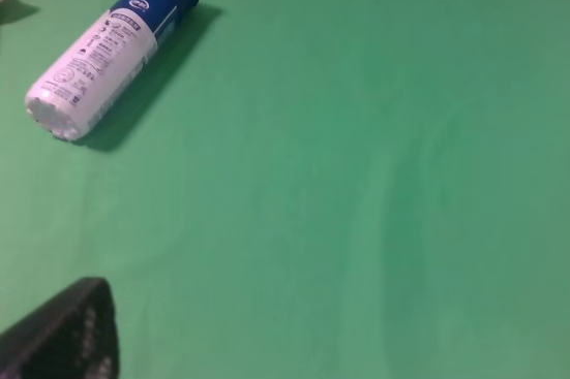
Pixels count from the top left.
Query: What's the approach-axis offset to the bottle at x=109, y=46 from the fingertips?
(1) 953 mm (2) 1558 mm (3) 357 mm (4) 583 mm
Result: (3)
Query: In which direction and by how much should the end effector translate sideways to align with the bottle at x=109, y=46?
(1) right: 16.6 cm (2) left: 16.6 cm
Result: (2)
